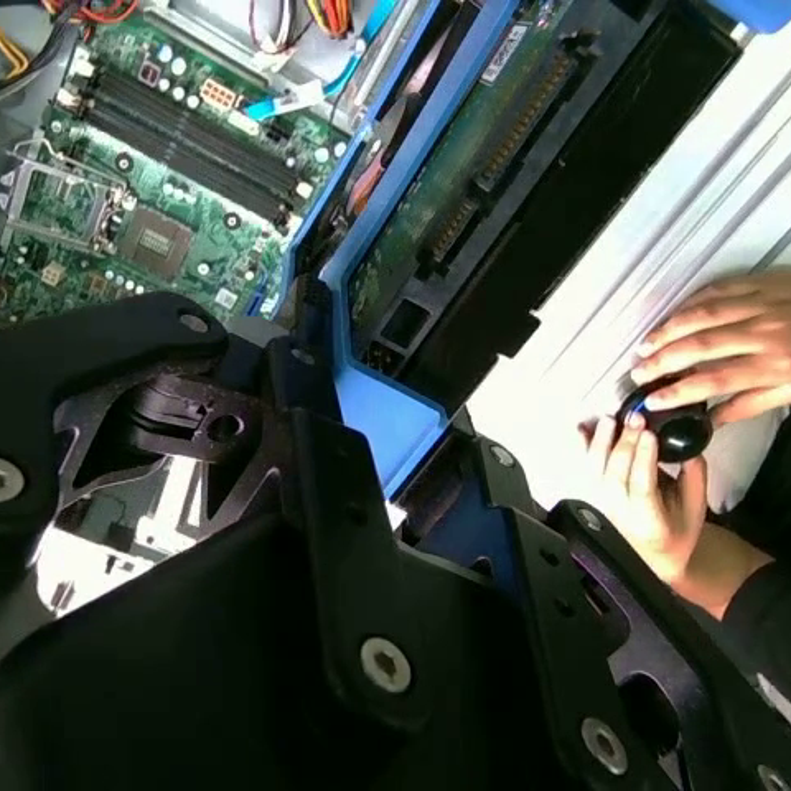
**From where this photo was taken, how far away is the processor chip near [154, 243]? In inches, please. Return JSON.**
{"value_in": 16.9}

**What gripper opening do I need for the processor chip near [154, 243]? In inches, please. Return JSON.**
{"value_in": 1.5}

